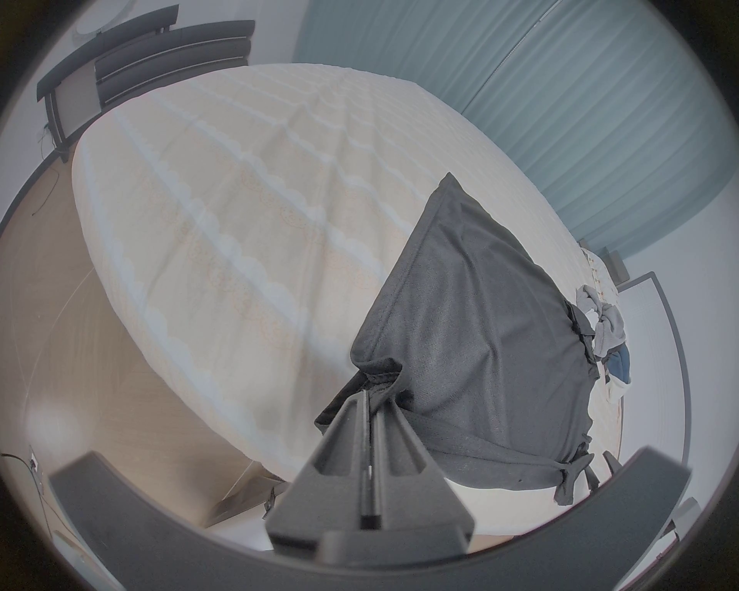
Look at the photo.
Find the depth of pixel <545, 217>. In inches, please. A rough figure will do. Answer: Around 24 inches.
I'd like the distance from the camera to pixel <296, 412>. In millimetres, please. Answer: Pixel <296, 412> sits about 112 millimetres away.
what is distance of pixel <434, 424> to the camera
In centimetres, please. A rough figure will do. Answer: 12 centimetres.
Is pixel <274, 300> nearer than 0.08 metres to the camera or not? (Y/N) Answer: N
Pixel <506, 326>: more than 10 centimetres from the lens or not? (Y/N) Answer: Y
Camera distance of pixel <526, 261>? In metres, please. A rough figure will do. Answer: Maybe 0.29 metres.
